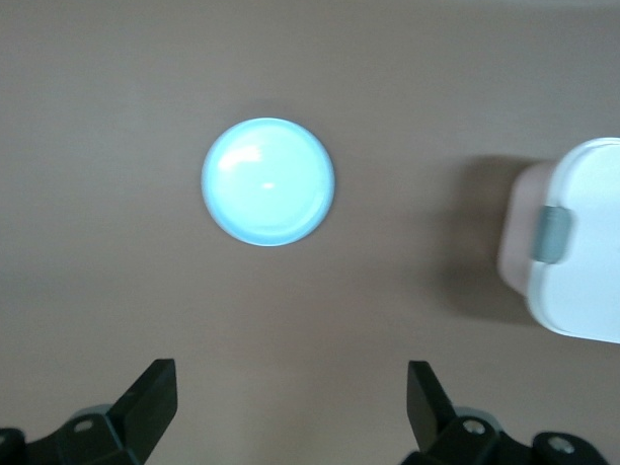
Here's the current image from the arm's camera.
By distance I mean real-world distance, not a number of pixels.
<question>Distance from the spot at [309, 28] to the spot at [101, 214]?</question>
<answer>16.3 inches.</answer>
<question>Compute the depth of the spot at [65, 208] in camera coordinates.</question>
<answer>23.5 inches.</answer>
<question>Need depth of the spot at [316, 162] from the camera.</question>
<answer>22.7 inches.</answer>
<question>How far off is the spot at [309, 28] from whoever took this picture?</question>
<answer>22.1 inches.</answer>
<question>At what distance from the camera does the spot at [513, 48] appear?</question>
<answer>22.2 inches.</answer>
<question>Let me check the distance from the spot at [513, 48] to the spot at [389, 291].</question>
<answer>15.8 inches.</answer>
